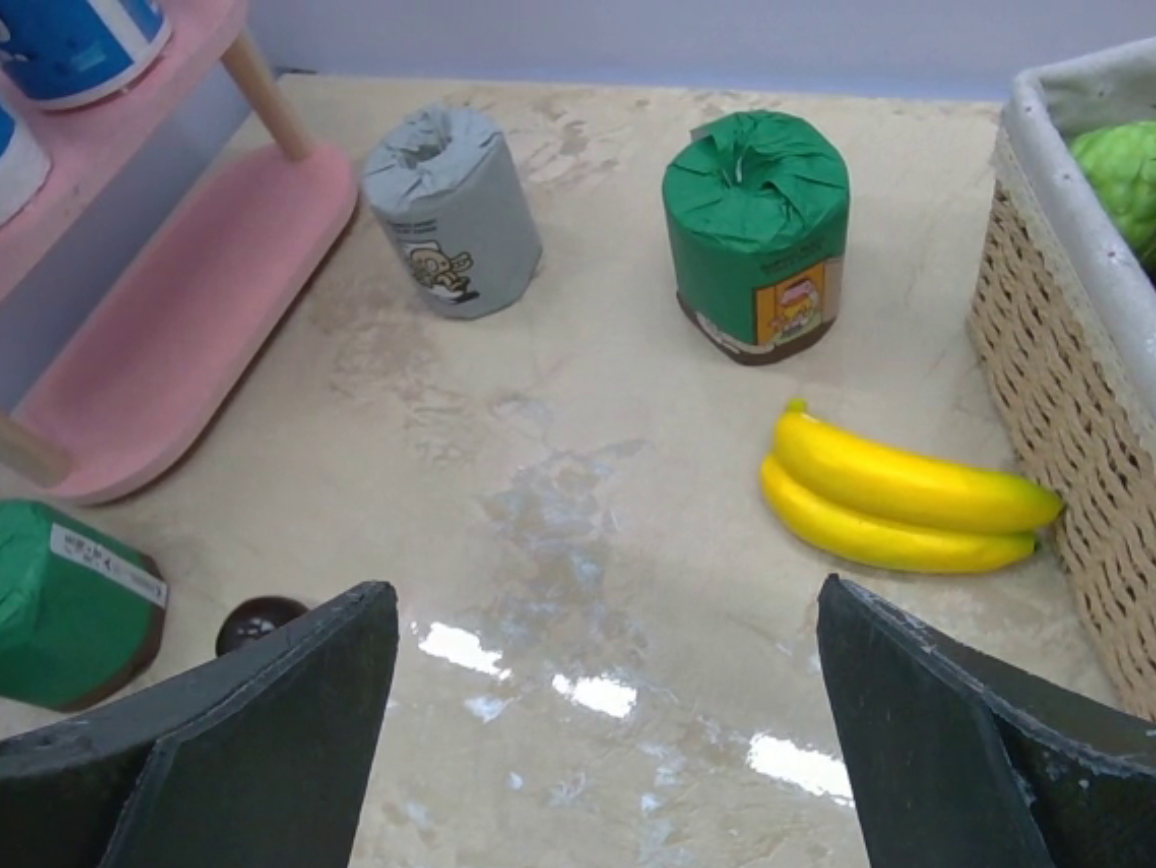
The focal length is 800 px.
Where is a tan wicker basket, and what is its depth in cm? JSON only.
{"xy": [1152, 568], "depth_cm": 33.7}
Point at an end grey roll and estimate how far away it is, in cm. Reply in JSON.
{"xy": [443, 188], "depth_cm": 53.0}
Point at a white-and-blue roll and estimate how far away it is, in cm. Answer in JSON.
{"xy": [70, 51], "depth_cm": 50.2}
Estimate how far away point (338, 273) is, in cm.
69.3
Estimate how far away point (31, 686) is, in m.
0.485
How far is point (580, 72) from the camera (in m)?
0.757
